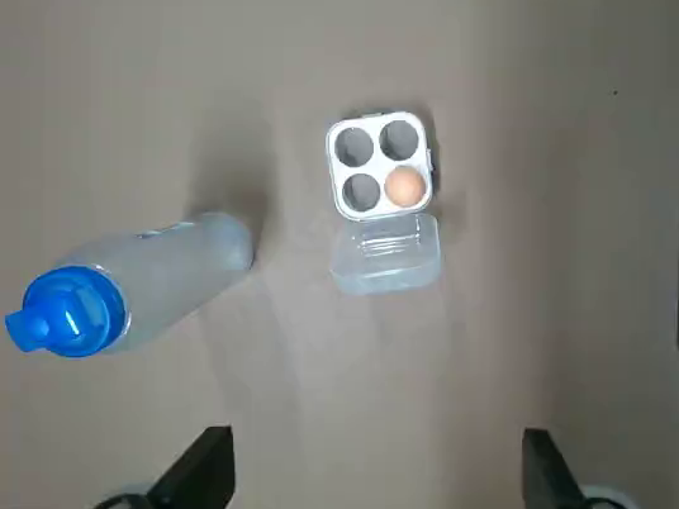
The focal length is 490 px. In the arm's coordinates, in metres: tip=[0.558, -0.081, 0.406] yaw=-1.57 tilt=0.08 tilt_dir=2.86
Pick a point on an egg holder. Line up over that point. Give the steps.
Egg holder: at (387, 251)
Where the gripper would land: (411, 268)
Gap right in the picture ≈ -0.029 m
Gap up in the picture ≈ 0.001 m
Picture right, in the arm's axes = (cos(yaw), sin(yaw)) = (cos(-1.57), sin(-1.57)) = (0.001, -1.000)
Picture up, in the arm's axes = (-sin(yaw), cos(yaw)) = (1.000, 0.001)
Move = gap right × picture right + gap up × picture up = -0.029 × (0.001, -1.000) + 0.001 × (1.000, 0.001) = (0.001, 0.029) m
Target = tip + move = (0.558, -0.081) + (0.001, 0.029) = (0.559, -0.052) m
Distance to move = √(0.001² + 0.029²) = 0.029 m
Already lined up (within 0.02 m)? 0.029 ≥ 0.02, so no
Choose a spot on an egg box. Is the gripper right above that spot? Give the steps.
Egg box: at (370, 146)
Where the gripper would land: (411, 268)
Gap right in the picture ≈ -0.046 m
Gap up in the picture ≈ 0.111 m
Picture right, in the arm's axes = (cos(yaw), sin(yaw)) = (cos(-1.57), sin(-1.57)) = (0.001, -1.000)
Picture up, in the arm's axes = (-sin(yaw), cos(yaw)) = (1.000, 0.001)
Move = gap right × picture right + gap up × picture up = -0.046 × (0.001, -1.000) + 0.111 × (1.000, 0.001) = (0.111, 0.046) m
Target = tip + move = (0.558, -0.081) + (0.111, 0.046) = (0.669, -0.035) m
Distance to move = √(0.111² + 0.046²) = 0.120 m
Lined up (within 0.02 m)? 0.120 ≥ 0.02, so no
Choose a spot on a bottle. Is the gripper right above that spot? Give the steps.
Bottle: at (119, 289)
Where the gripper would land: (411, 268)
Gap right in the picture ≈ -0.200 m
Gap up in the picture ≈ 0.004 m
Picture right, in the arm's axes = (cos(yaw), sin(yaw)) = (cos(-1.57), sin(-1.57)) = (0.001, -1.000)
Picture up, in the arm's axes = (-sin(yaw), cos(yaw)) = (1.000, 0.001)
Move = gap right × picture right + gap up × picture up = -0.200 × (0.001, -1.000) + 0.004 × (1.000, 0.001) = (0.004, 0.200) m
Target = tip + move = (0.558, -0.081) + (0.004, 0.200) = (0.562, 0.119) m
Distance to move = √(0.004² + 0.200²) = 0.200 m
Lined up (within 0.02 m)? 0.200 ≥ 0.02, so no
